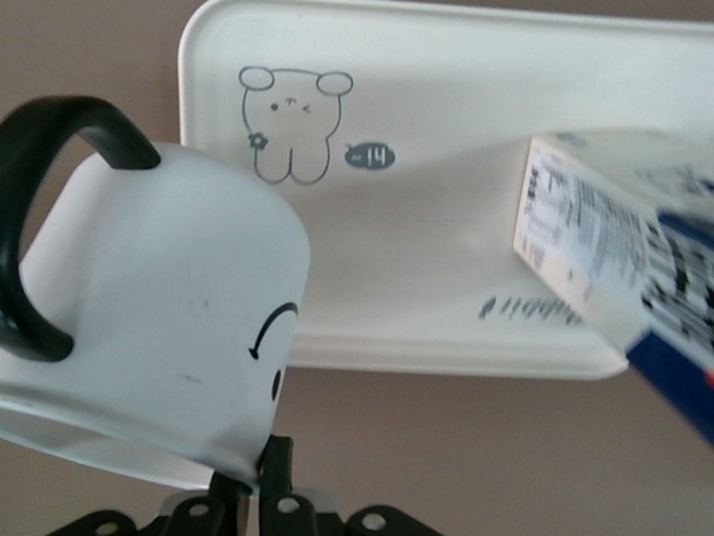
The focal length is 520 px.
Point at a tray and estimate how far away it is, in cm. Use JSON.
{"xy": [388, 115], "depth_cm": 27.9}
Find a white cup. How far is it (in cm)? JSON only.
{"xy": [162, 273], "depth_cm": 12.8}
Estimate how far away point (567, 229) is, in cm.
26.1
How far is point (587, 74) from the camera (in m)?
0.268
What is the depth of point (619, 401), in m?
0.376
